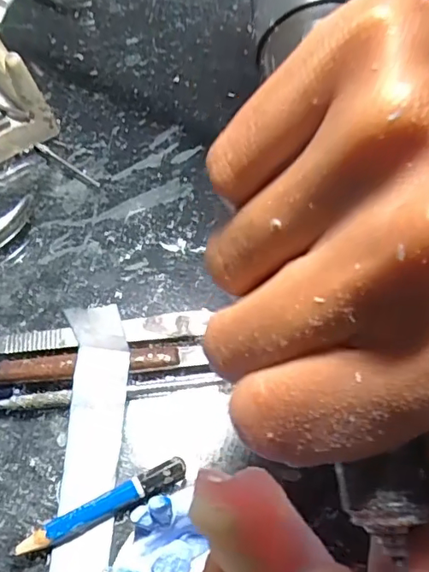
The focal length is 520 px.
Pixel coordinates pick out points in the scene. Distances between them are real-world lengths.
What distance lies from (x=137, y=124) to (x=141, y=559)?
0.723 feet

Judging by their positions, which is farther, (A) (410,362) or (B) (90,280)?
(B) (90,280)

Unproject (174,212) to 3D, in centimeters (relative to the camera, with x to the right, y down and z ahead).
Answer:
(-2.0, -3.5, 26.0)

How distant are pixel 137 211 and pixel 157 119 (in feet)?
0.218

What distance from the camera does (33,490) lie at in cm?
18.5

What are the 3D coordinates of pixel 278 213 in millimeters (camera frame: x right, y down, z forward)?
(12, -13, 100)

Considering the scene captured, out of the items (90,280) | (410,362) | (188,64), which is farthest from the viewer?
(188,64)

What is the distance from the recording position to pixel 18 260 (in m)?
0.241

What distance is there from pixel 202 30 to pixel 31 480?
0.278 metres

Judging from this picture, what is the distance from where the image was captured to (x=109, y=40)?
1.081 feet

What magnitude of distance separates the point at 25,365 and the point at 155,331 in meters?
0.055

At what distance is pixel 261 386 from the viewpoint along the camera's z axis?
0.325 ft

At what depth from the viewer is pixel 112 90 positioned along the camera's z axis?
30.5 cm

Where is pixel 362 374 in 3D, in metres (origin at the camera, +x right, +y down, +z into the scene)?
(0.025, 0.015, 0.090)

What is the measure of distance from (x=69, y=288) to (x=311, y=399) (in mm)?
165

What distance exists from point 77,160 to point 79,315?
0.110 meters

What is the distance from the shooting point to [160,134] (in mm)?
286

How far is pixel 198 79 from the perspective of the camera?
31.0 centimetres

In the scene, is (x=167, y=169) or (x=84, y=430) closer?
(x=84, y=430)

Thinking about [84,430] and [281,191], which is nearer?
[281,191]

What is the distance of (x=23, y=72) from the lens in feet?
0.823

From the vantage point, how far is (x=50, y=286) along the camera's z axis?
235mm

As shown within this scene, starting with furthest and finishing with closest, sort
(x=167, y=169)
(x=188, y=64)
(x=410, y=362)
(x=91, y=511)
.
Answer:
(x=188, y=64) → (x=167, y=169) → (x=91, y=511) → (x=410, y=362)
